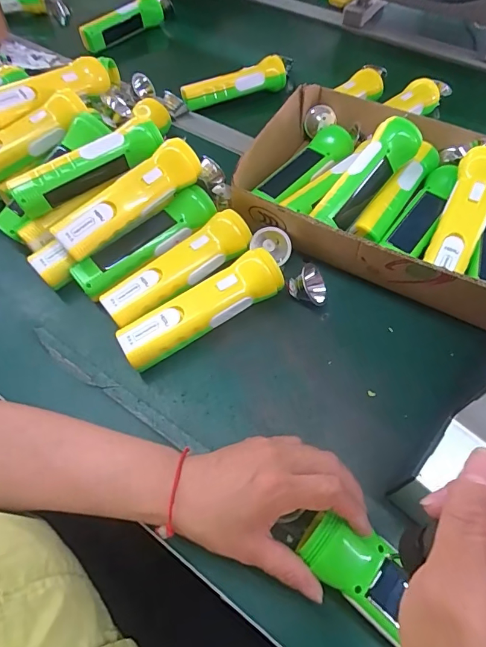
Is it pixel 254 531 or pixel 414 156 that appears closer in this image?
pixel 254 531

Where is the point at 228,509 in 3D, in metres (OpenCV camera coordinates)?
(-0.008, 0.115, 0.279)

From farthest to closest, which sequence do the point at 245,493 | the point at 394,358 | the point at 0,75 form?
the point at 0,75
the point at 394,358
the point at 245,493

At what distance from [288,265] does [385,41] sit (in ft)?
1.990

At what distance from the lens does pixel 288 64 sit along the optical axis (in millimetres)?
630

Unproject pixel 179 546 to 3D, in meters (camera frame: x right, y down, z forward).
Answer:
(-0.044, 0.159, 0.329)

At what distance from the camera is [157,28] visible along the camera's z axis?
0.752 meters

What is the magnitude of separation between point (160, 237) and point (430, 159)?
325mm

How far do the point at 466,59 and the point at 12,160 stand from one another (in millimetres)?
762

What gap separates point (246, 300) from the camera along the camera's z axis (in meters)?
0.397

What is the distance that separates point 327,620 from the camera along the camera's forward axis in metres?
0.303

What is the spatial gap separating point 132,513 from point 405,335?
28.3 centimetres

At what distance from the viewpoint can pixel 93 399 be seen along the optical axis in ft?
1.299

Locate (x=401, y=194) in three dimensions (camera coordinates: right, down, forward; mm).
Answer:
(179, -146, 434)

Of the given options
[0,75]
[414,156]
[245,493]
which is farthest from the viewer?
[0,75]

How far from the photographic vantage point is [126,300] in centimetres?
40.1

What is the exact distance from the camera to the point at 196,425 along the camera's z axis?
0.380 meters

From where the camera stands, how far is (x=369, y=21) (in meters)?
0.755

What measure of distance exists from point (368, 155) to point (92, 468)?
37.8 centimetres

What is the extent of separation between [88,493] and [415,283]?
0.321m

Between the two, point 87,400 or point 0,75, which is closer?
point 87,400

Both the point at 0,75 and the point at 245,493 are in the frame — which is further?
the point at 0,75

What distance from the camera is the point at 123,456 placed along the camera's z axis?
0.297 meters
